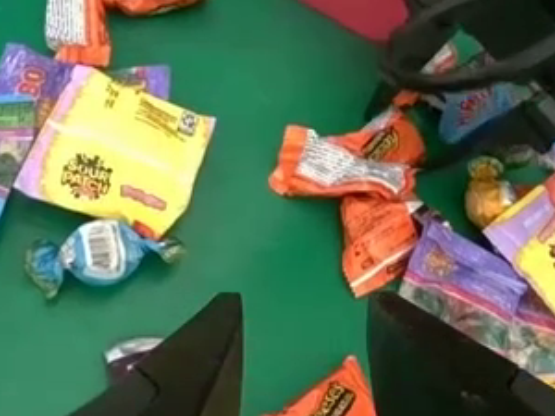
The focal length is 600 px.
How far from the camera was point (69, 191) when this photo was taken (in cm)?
27.5

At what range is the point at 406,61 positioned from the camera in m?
0.349

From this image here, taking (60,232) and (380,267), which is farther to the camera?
(380,267)

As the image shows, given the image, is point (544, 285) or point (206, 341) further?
point (544, 285)

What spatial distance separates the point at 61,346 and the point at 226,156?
0.137 meters

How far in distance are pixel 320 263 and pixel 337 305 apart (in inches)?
0.97

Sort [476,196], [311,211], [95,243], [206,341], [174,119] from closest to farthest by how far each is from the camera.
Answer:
[206,341] < [95,243] < [174,119] < [311,211] < [476,196]

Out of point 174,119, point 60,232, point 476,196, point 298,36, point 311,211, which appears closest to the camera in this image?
point 60,232

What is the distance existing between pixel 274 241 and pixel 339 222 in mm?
43

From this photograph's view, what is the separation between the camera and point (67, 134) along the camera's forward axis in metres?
0.285

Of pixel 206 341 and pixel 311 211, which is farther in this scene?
pixel 311 211

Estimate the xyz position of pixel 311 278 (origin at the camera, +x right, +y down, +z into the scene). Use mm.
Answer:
(17, 37, 321)

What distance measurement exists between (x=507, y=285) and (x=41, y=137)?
260 millimetres

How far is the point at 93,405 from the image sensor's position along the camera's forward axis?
64 mm

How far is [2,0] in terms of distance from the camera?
13.05 inches

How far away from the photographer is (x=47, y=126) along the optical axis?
286 millimetres

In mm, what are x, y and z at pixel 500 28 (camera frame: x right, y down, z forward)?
(103, -83, 288)

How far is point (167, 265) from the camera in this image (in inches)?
11.59

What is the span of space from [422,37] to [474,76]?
0.223 ft

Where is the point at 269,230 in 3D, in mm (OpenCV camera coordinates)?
(-5, 12, 325)

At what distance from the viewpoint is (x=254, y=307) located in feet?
0.987

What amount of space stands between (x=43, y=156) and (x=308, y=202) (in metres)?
0.145

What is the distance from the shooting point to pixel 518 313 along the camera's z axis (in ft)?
1.150
